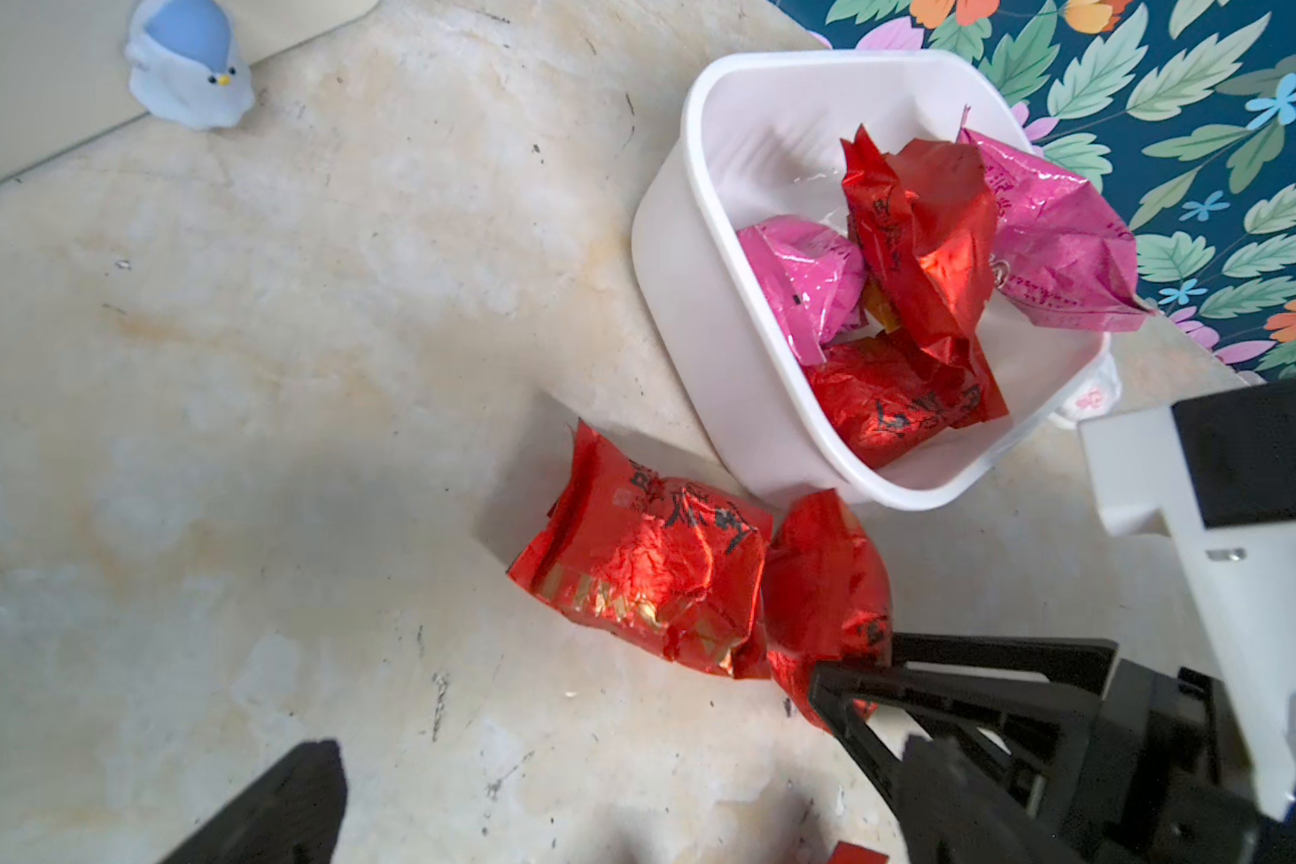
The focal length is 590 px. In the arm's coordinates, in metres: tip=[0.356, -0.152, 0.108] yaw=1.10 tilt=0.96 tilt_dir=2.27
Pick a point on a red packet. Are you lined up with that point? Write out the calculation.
Red packet: pixel (645, 561)
Spot straight below the gripper: (478, 734)
Offset right in the picture ≈ 0.037 m
Offset up in the picture ≈ 0.045 m
Picture right, in the arm's axes = (cos(yaw), sin(yaw)) = (cos(1.10), sin(1.10)) = (0.454, 0.891)
Picture up, in the arm's axes = (-sin(yaw), cos(yaw)) = (-0.891, 0.454)
Move = offset right · picture right + offset up · picture up = 0.037 · (0.454, 0.891) + 0.045 · (-0.891, 0.454) = (-0.023, 0.053) m
Goal = tip + move = (0.356, -0.152) + (-0.023, 0.053) = (0.333, -0.099) m
Distance to move = √((-0.023)² + 0.053²) = 0.058 m
Lined up (within 0.02 m)? 0.058 ≥ 0.02, so no
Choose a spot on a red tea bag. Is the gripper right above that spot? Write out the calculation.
Red tea bag: pixel (887, 392)
Spot straight below the gripper: (478, 734)
Offset right in the picture ≈ 0.145 m
Offset up in the picture ≈ 0.116 m
Picture right, in the arm's axes = (cos(yaw), sin(yaw)) = (cos(1.10), sin(1.10)) = (0.454, 0.891)
Picture up, in the arm's axes = (-sin(yaw), cos(yaw)) = (-0.891, 0.454)
Move = offset right · picture right + offset up · picture up = 0.145 · (0.454, 0.891) + 0.116 · (-0.891, 0.454) = (-0.038, 0.182) m
Goal = tip + move = (0.356, -0.152) + (-0.038, 0.182) = (0.318, 0.030) m
Distance to move = √((-0.038)² + 0.182²) = 0.186 m
Lined up (within 0.02 m)? 0.186 ≥ 0.02, so no
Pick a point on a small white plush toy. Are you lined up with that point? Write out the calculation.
Small white plush toy: pixel (190, 81)
Spot straight below the gripper: (478, 734)
Offset right in the picture ≈ -0.099 m
Offset up in the picture ≈ 0.150 m
Picture right, in the arm's axes = (cos(yaw), sin(yaw)) = (cos(1.10), sin(1.10)) = (0.454, 0.891)
Picture up, in the arm's axes = (-sin(yaw), cos(yaw)) = (-0.891, 0.454)
Move = offset right · picture right + offset up · picture up = -0.099 · (0.454, 0.891) + 0.150 · (-0.891, 0.454) = (-0.179, -0.020) m
Goal = tip + move = (0.356, -0.152) + (-0.179, -0.020) = (0.177, -0.172) m
Distance to move = √((-0.179)² + (-0.020)²) = 0.180 m
Lined up (within 0.02 m)? 0.180 ≥ 0.02, so no
